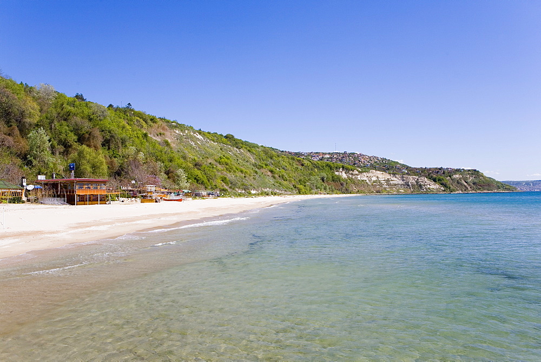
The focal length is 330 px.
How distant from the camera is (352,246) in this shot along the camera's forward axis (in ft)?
42.2

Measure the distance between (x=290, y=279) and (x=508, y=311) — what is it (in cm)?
438

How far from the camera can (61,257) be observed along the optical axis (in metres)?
10.0

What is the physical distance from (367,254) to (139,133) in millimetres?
65841

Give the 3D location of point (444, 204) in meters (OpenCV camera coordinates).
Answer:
(28.71, 3.80, 54.44)

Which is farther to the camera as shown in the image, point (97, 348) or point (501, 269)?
point (501, 269)

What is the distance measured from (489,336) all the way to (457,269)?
4.68 m

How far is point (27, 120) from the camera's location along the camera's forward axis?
47.7 meters

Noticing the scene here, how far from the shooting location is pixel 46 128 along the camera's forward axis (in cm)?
4962

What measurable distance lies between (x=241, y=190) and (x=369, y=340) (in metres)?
71.7

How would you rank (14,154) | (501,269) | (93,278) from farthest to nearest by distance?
(14,154), (501,269), (93,278)

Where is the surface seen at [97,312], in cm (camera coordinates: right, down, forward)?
(-304, 231, 578)

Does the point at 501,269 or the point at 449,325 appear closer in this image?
the point at 449,325

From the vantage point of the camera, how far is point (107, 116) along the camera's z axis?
208 feet

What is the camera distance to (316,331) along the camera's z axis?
5184mm

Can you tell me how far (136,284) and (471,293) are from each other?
7409mm

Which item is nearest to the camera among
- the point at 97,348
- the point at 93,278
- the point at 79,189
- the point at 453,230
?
the point at 97,348

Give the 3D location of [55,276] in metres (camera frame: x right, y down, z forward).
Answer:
(-5.18, 2.29, 7.94)

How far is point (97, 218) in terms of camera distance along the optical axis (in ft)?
68.3

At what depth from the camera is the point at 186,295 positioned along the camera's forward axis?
6832 millimetres

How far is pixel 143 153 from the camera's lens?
60688mm

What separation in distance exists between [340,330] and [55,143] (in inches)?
2140

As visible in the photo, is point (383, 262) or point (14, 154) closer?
point (383, 262)
